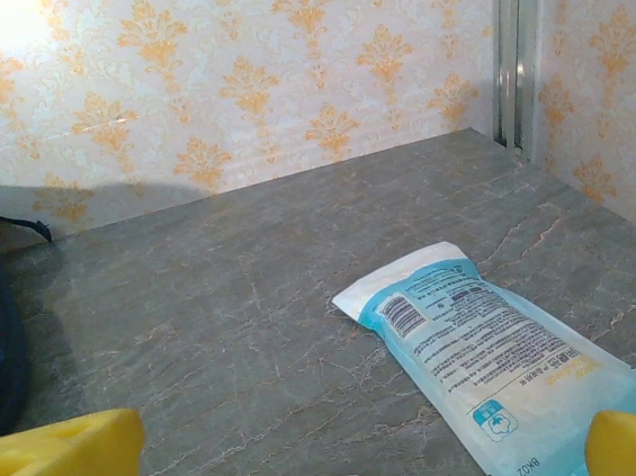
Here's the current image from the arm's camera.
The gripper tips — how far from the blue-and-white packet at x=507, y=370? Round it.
14 cm.
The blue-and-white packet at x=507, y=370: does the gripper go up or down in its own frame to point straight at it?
Down.
